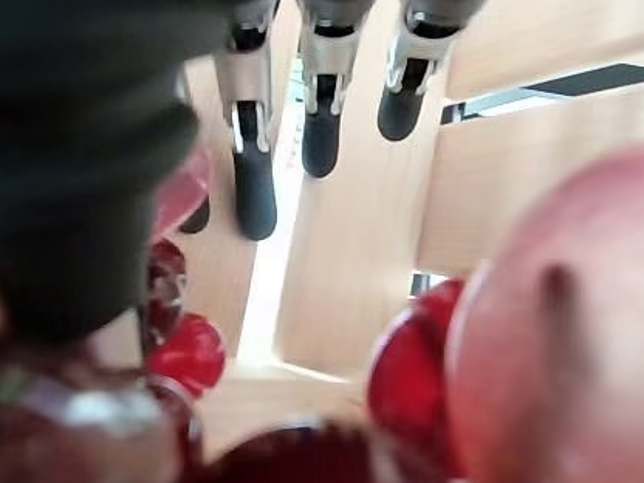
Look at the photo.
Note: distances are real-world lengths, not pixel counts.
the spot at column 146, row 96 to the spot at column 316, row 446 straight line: 3 inches
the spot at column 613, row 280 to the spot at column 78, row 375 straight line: 5 inches
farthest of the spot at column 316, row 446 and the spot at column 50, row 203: The spot at column 316, row 446
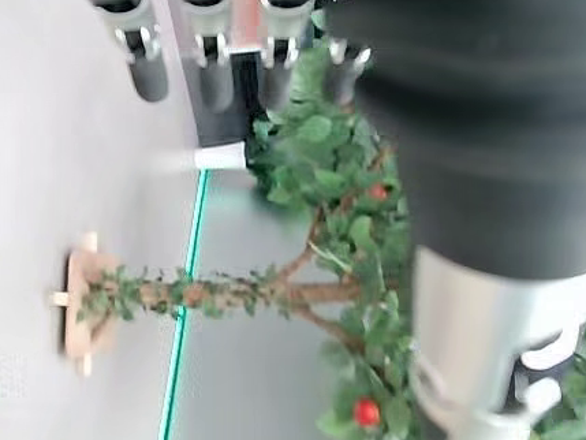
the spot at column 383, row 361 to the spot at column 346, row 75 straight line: 23 inches
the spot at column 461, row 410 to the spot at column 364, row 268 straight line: 22 inches
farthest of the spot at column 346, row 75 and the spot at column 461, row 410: The spot at column 346, row 75
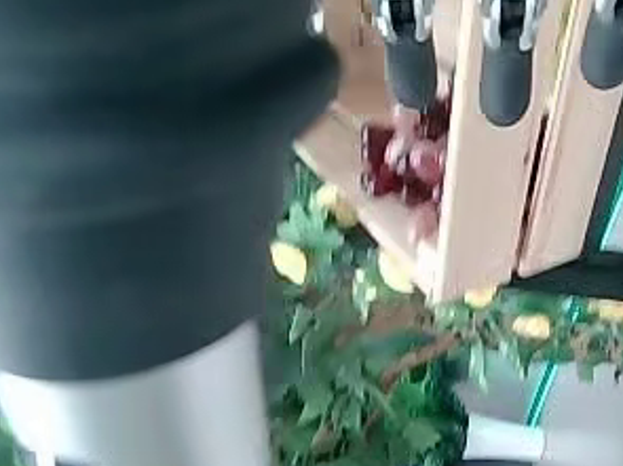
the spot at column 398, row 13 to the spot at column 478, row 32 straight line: 2 inches
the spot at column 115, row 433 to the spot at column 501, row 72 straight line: 5 inches
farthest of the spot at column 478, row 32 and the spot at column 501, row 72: The spot at column 478, row 32
